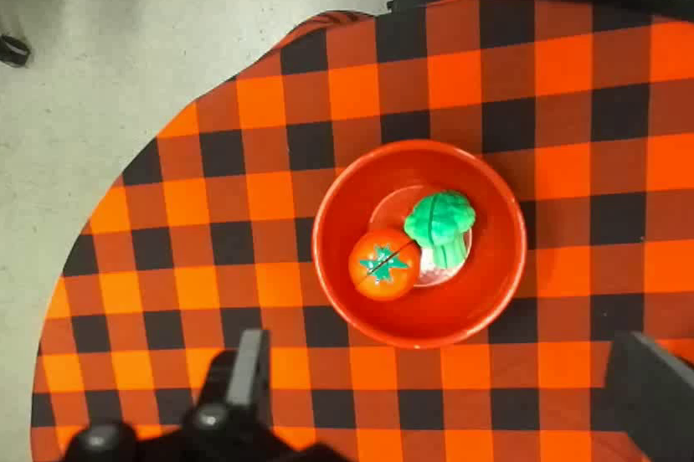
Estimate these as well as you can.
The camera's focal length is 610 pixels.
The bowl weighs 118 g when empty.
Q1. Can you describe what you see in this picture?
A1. I see a red bowl holding a toy tomato and a toy broccoli, on a table with an orange and black checked covering, with parts of my gripper at the bottom and right edges.

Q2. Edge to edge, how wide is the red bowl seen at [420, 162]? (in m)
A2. 0.173 m wide.

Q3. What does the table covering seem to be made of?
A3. Fabric or a similar cloth-like material

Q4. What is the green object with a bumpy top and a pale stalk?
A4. It looks like a toy piece of broccoli.

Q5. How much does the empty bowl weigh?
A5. 118 g

